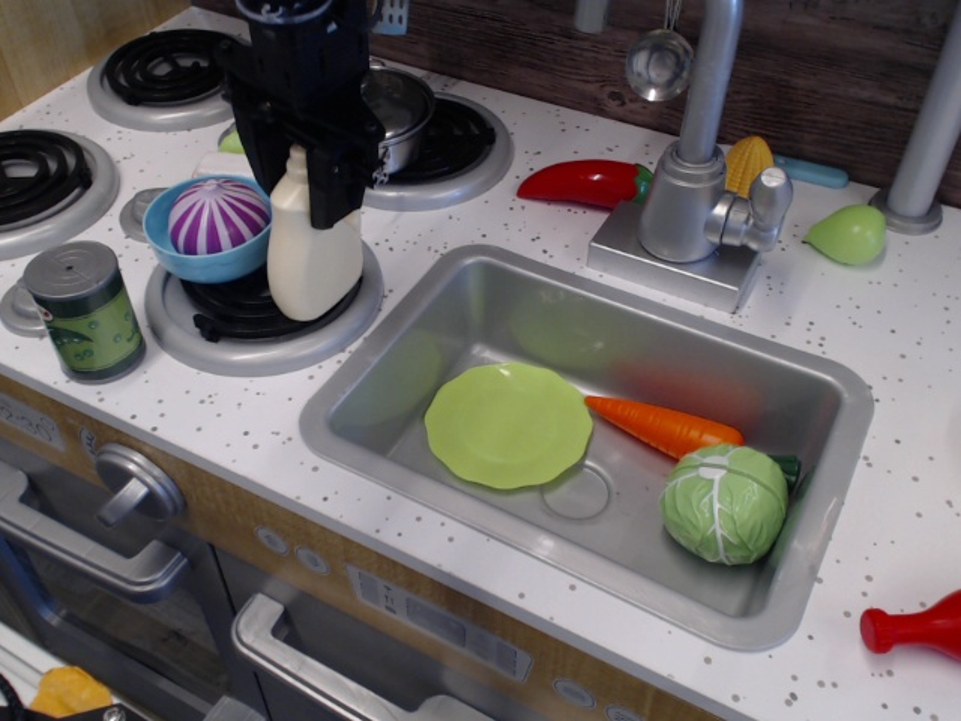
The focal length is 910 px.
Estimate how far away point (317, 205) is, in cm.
43.4
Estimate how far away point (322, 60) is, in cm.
39.0
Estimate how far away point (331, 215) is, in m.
0.435
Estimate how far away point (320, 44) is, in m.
0.383
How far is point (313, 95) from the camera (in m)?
0.398
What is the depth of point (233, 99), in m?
0.423
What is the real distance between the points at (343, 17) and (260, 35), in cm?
3.5
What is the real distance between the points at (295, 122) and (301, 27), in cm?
6.3
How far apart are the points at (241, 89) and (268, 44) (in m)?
0.049
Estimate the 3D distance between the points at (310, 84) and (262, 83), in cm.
2.5
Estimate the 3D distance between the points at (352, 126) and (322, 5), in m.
0.051
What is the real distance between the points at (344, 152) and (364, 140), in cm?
2.0
